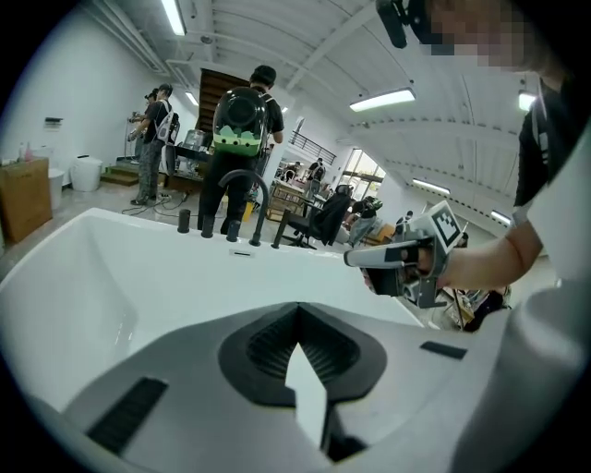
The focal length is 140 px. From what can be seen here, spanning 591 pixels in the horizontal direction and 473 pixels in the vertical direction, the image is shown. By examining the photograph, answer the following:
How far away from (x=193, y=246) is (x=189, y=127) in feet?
13.376

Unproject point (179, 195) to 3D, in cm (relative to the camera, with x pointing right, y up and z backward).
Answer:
(-197.2, 65.3, -180.3)

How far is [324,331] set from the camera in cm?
7.7

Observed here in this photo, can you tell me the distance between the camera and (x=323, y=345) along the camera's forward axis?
0.077 m

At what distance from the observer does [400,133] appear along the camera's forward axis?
1.903m

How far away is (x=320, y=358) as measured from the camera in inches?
3.02

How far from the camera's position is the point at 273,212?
242.6cm

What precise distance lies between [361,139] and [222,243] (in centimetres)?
361.8

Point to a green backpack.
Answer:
(242, 120)

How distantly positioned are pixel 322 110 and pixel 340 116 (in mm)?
416

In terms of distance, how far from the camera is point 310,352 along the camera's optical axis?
8.8 centimetres

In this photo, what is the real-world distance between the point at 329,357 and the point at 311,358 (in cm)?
2.5

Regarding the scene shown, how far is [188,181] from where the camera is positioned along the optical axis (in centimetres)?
184.4

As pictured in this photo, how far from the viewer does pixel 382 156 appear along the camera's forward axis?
3096 mm

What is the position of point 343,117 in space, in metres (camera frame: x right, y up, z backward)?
(0.879, 2.485, -2.366)
